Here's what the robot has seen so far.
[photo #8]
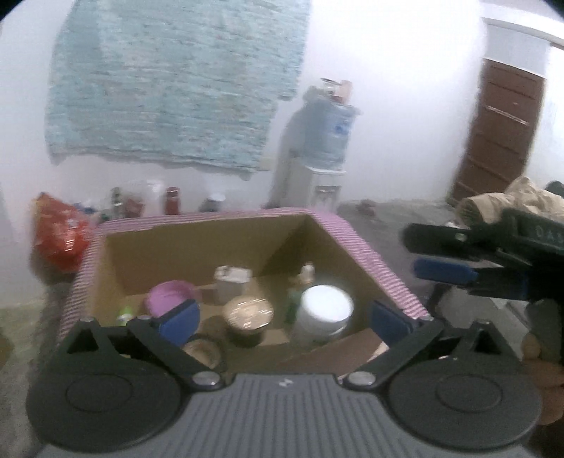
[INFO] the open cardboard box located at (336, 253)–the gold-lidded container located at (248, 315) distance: 0.131 m
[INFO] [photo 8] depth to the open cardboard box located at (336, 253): 0.323 m
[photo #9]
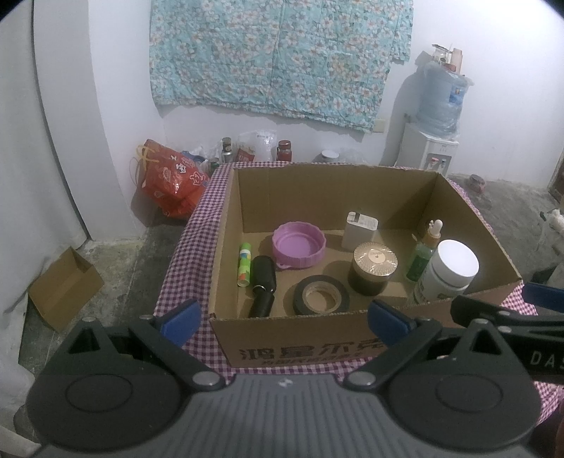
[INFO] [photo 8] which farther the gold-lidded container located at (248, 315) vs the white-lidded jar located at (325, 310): the gold-lidded container
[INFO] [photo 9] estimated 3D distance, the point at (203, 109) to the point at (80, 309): 1.146 m
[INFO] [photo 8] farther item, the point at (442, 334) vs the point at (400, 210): the point at (400, 210)
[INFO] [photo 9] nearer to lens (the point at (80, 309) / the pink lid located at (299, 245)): the pink lid located at (299, 245)
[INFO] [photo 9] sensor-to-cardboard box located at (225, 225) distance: 0.230 m
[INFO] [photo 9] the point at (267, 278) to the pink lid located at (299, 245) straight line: 0.070 m
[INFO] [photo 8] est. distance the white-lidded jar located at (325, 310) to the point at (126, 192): 1.393 m
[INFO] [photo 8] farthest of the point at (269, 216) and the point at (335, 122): the point at (335, 122)
